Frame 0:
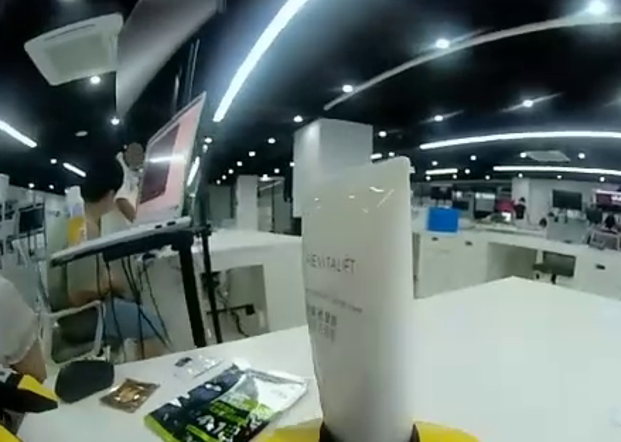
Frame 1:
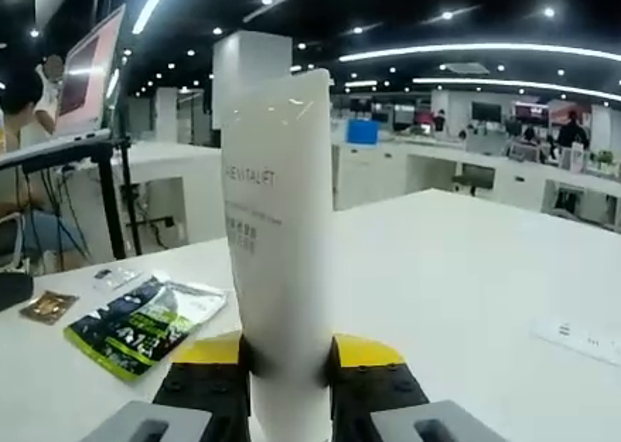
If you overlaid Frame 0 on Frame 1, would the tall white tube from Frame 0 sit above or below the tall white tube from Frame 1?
below
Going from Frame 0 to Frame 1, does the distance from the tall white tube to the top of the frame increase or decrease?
decrease
